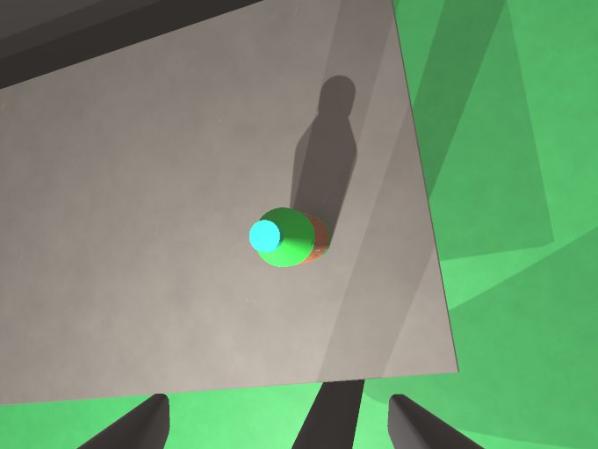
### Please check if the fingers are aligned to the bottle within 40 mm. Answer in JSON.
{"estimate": true}

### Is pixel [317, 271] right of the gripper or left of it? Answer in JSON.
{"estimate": "right"}

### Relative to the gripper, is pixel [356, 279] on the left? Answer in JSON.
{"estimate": false}

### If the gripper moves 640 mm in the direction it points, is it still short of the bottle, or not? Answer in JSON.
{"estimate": false}

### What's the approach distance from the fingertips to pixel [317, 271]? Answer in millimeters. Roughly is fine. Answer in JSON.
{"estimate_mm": 439}

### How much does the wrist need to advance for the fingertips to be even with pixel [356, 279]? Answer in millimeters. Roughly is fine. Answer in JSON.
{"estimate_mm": 422}

